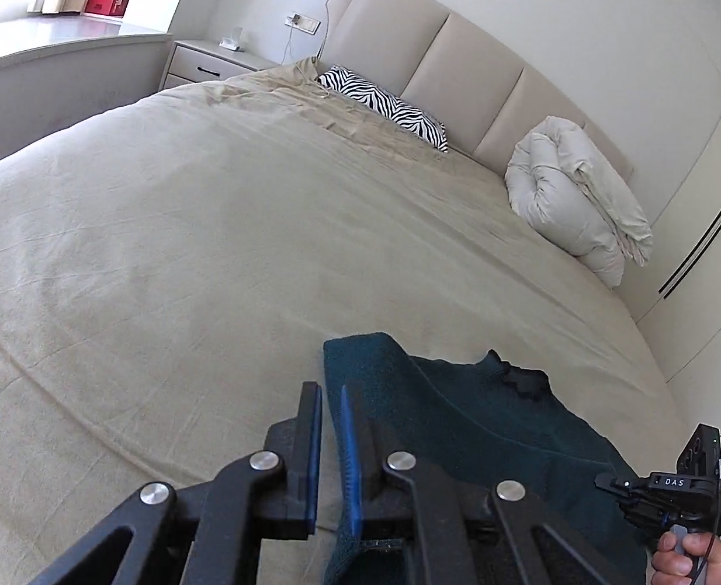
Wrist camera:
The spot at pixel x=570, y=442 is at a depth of 35.5 centimeters.
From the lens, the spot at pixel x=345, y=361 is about 27.4 centimeters away.
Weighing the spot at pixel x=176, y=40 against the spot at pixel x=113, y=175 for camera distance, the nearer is the spot at pixel x=113, y=175.
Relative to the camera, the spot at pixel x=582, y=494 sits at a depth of 27.7 centimeters.
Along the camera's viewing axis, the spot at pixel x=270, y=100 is 78.0 centimeters out.
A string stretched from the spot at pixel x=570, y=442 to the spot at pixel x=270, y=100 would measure 91.8 centimeters.
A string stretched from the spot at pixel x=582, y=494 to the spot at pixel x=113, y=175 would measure 59.7 centimeters.
